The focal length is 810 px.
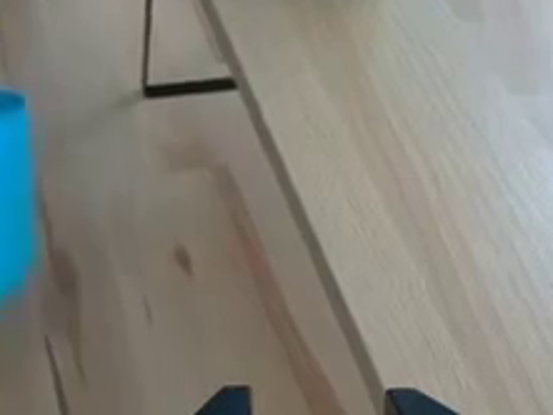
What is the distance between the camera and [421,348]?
0.269 meters

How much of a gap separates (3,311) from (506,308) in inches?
10.45

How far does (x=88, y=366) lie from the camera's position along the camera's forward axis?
1.347 ft

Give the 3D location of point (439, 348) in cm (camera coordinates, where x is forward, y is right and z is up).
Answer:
(27.0, 5.4, -4.7)

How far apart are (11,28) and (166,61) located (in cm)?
11.1

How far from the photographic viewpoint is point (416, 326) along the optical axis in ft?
0.902

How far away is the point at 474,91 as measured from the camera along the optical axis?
0.365 meters

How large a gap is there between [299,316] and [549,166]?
168 mm

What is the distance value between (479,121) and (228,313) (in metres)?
0.174

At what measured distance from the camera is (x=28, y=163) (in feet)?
1.170

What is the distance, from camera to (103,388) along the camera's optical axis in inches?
15.86

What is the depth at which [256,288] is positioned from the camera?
0.460 meters

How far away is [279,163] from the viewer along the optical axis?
321 millimetres

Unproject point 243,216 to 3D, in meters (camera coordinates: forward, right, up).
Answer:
(0.495, -0.020, -0.006)

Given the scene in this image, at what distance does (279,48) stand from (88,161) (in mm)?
187

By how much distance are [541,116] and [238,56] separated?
0.134 metres

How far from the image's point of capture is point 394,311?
278mm

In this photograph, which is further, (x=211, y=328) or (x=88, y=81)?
(x=88, y=81)

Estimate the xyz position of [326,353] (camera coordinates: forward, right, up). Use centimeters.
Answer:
(43.7, 2.7, -8.0)
